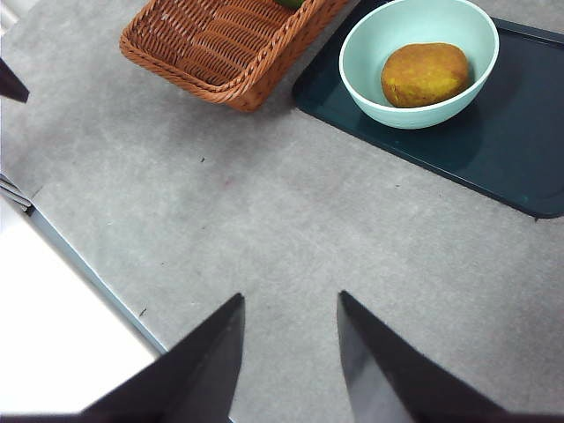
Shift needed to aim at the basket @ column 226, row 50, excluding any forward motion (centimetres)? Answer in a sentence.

That's 7.2cm left and 7.7cm up.

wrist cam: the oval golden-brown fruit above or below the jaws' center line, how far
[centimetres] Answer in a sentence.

Offset is 5.8cm up.

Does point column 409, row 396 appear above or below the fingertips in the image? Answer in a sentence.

In the image, point column 409, row 396 is below the fingertips.

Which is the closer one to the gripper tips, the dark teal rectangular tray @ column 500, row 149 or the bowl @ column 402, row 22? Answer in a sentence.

The dark teal rectangular tray — that one's closer.

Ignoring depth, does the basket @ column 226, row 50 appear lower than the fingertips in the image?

No.

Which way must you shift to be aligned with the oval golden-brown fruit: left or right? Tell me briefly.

Looks like right.

